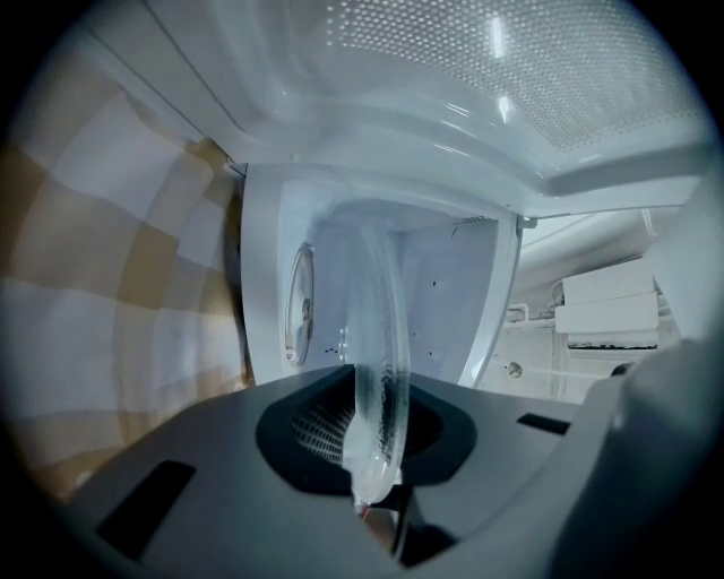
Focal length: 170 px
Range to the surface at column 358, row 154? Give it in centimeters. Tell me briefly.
7.9 cm or so.
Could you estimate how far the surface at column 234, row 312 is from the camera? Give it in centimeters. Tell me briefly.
Roughly 11.8 cm from the viewpoint.
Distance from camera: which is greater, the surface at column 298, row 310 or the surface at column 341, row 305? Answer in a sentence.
My answer is the surface at column 341, row 305.
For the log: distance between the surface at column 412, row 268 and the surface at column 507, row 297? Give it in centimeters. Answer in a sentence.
They're about 19.7 cm apart.
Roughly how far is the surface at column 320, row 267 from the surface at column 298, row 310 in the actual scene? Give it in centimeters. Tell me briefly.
approx 17.9 cm
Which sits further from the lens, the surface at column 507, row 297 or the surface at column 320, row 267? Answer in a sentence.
The surface at column 320, row 267, it's more distant.
